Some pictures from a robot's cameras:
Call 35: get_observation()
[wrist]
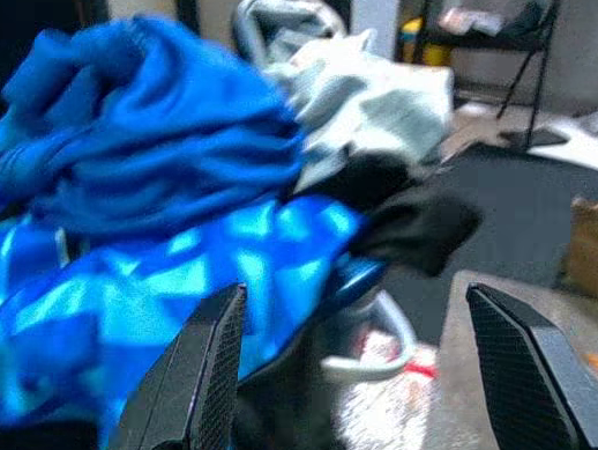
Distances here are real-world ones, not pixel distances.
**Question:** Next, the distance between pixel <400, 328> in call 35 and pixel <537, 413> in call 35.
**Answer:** 29.7 centimetres

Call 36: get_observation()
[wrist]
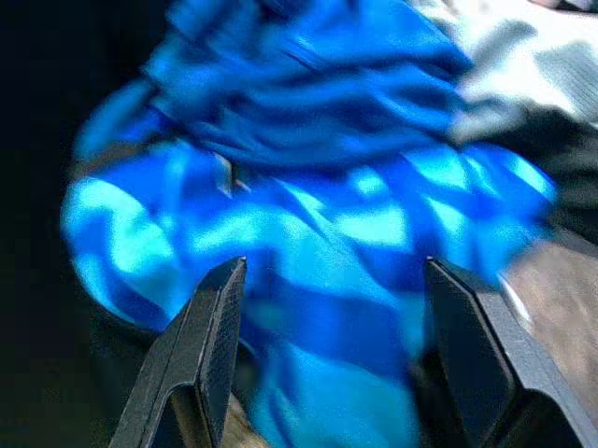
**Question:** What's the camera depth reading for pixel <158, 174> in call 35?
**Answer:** 21.9 centimetres

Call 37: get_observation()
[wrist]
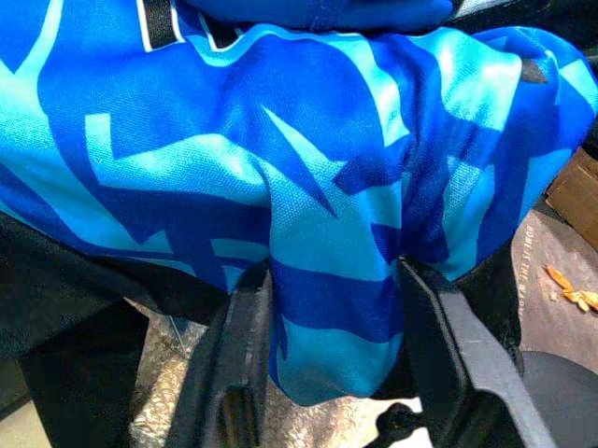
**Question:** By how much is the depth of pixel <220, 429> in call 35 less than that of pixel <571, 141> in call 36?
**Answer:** 9.1 centimetres

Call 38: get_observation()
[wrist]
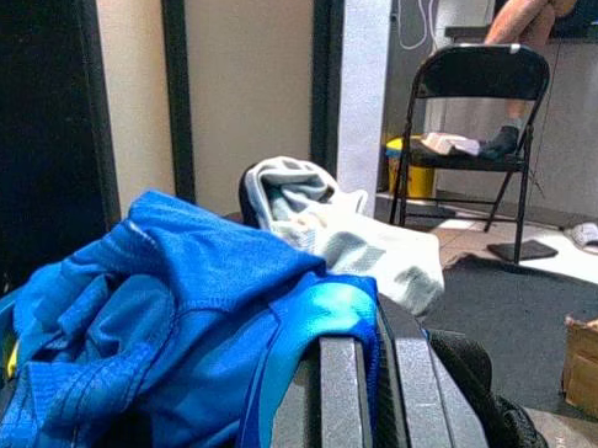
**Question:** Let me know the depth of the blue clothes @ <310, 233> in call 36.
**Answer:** 11.5 centimetres

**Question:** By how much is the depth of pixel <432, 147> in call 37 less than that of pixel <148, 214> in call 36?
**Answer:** 5.9 centimetres

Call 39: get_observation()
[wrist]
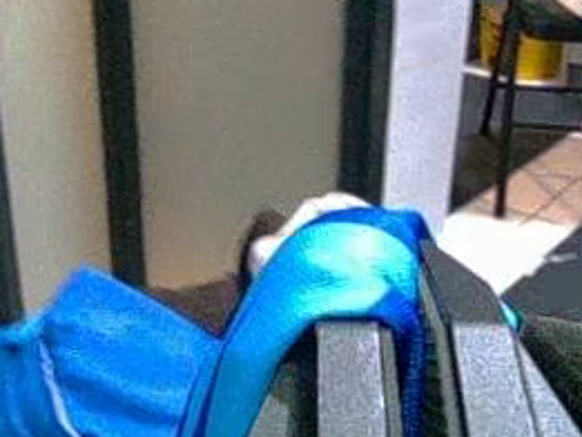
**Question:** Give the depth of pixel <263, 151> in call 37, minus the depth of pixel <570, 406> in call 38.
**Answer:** -99.1 centimetres

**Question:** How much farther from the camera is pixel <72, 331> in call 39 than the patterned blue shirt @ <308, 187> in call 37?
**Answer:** 30.6 centimetres

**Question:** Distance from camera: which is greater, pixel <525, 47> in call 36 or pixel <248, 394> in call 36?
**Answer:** pixel <525, 47> in call 36

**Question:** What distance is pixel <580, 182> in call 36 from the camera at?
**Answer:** 16.6 centimetres

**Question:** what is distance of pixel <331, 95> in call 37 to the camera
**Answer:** 9.3 centimetres

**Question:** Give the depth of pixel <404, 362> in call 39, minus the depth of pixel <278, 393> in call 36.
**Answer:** -2.8 centimetres

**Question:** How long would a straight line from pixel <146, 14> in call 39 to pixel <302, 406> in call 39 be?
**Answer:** 94.6 centimetres

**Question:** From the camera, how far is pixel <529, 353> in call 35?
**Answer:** 8.0 centimetres

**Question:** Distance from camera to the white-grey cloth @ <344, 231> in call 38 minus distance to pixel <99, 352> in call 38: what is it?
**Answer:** 5.8 centimetres

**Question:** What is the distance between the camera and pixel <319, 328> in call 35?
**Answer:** 19.7 centimetres

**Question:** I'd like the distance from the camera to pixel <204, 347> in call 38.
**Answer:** 25.0 centimetres

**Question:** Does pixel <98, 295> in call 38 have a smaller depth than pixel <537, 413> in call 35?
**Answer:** no

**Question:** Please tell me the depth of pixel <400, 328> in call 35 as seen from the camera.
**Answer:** 36.6 centimetres

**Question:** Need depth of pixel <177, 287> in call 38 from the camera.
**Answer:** 25.4 centimetres

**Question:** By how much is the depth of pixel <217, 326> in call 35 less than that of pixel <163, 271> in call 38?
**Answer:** 21.7 centimetres

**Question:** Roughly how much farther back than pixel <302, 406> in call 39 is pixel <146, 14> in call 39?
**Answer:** 90.1 centimetres

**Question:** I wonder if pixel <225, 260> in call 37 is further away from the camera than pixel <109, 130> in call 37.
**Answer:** yes

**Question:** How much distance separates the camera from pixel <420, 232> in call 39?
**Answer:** 10.7 centimetres

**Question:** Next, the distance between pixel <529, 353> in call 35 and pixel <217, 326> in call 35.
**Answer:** 5.6 centimetres

